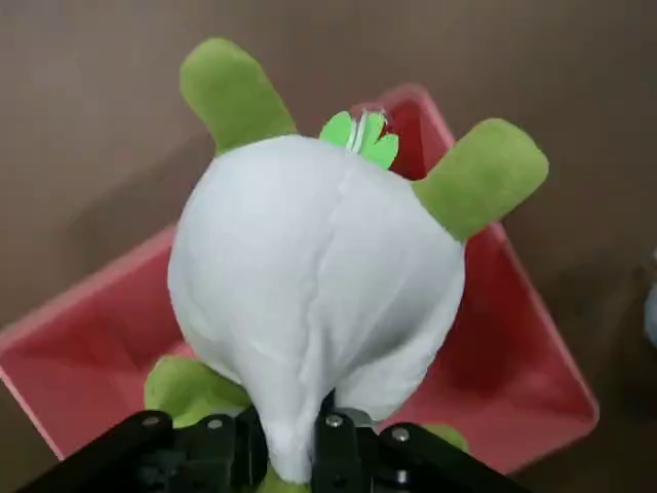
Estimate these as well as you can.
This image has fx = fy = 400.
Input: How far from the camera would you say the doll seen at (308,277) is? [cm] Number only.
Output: 12.7
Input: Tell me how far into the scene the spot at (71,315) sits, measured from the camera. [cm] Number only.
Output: 29.8
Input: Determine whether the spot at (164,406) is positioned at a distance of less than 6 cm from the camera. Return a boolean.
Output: false
